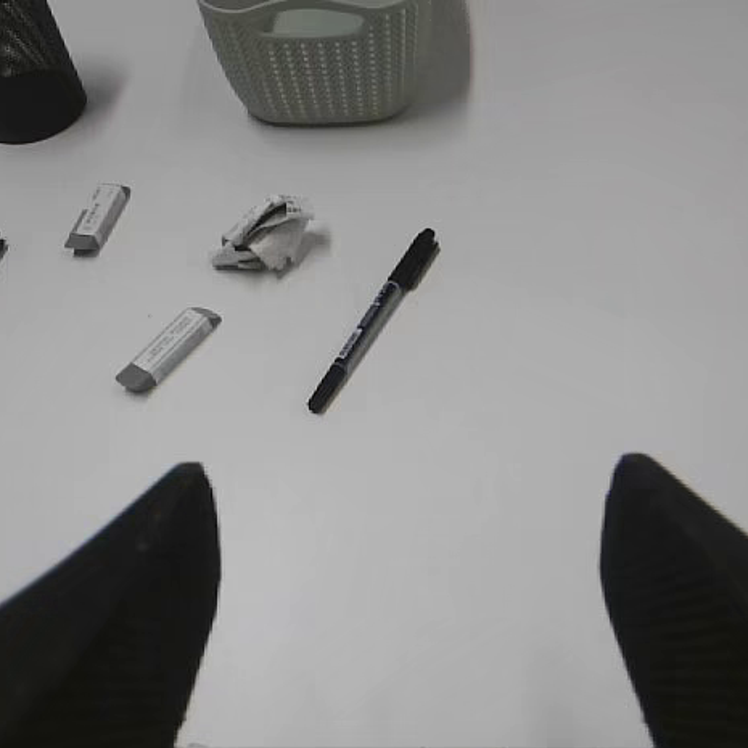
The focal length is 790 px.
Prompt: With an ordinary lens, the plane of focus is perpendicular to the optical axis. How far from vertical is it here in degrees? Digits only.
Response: 54

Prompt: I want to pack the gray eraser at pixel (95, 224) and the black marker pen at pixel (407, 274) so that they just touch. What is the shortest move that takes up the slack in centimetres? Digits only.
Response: 17

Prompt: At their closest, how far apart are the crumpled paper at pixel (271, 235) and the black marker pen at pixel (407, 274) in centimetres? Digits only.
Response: 5

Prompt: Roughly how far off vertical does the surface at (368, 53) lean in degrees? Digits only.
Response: 3

